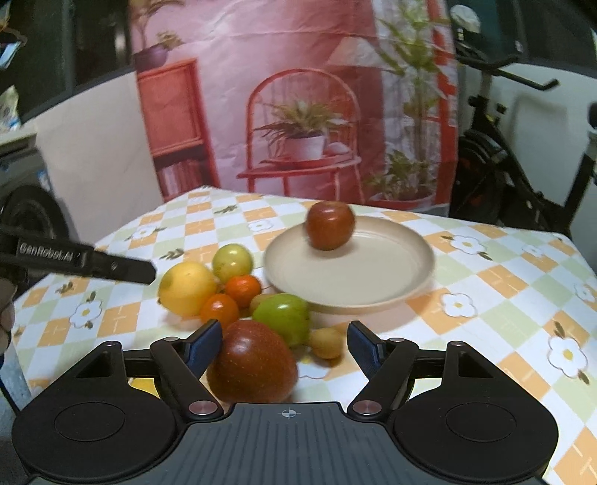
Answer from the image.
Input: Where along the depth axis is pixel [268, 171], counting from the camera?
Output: Roughly 92.8 cm.
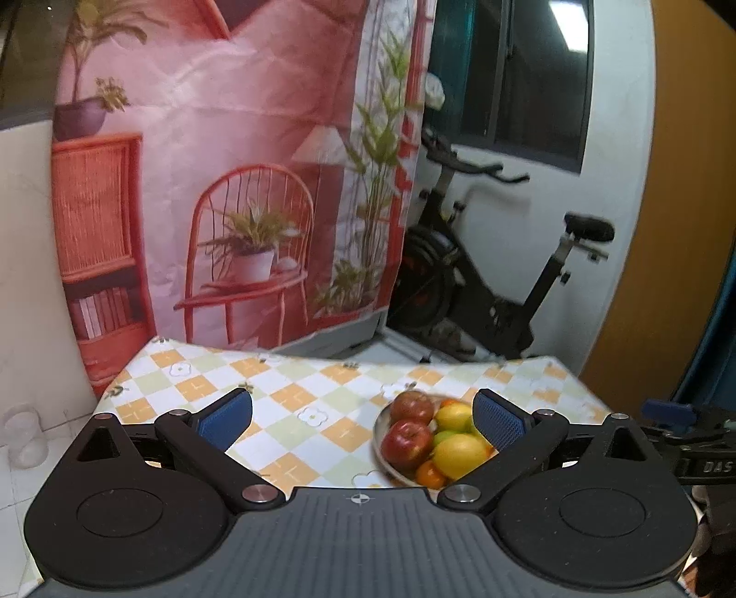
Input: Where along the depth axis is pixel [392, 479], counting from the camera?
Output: Roughly 38.9 cm.
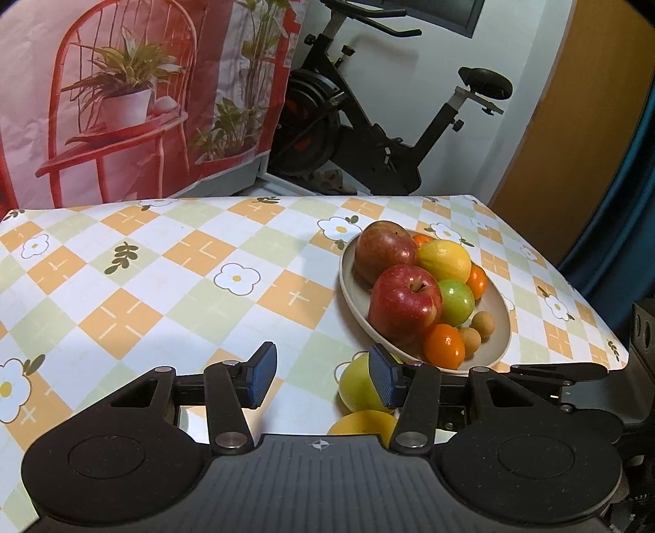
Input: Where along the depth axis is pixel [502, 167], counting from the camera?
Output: Roughly 118.8 cm.
